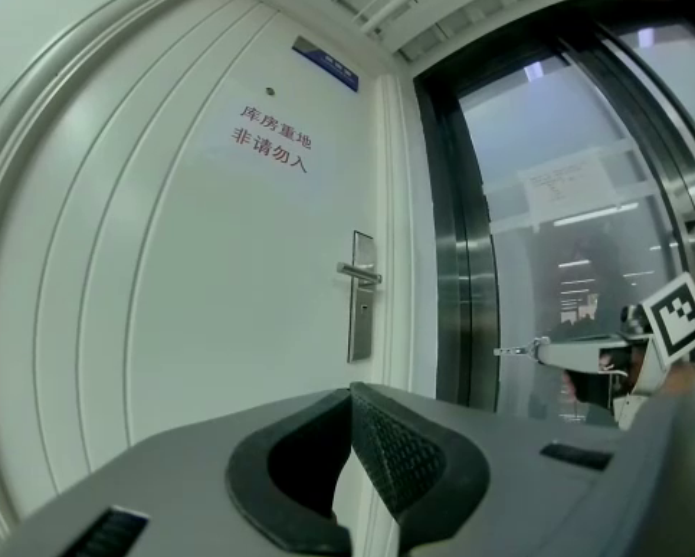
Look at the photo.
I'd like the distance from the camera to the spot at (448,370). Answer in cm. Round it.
67
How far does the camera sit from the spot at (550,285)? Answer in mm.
585
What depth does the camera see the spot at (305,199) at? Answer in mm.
487
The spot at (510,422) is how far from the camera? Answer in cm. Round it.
6
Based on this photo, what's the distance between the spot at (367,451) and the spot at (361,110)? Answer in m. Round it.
0.95
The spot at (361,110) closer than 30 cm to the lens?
No.
